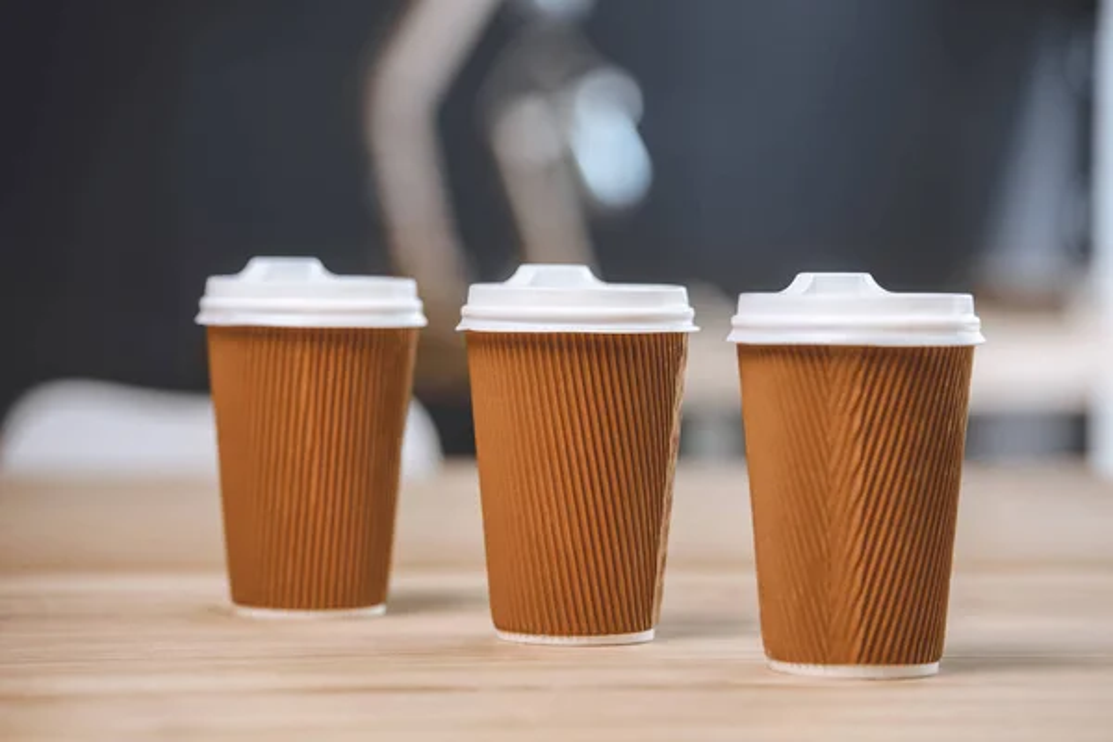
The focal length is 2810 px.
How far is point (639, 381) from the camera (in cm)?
107.1
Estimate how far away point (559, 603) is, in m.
1.07
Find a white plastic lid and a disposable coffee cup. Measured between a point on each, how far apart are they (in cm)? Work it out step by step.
White plastic lid: at (854, 314), depth ≈ 97.1 cm
Disposable coffee cup: at (856, 470), depth ≈ 97.9 cm
Gap in the image plane ≈ 5.4 cm
Depth gap = 97.9 − 97.1 = 0.8 cm
Total distance = √(gap in the image plane² + depth gap²) = √(5.4² + 0.8²) = 5.5 cm
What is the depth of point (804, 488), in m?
0.98
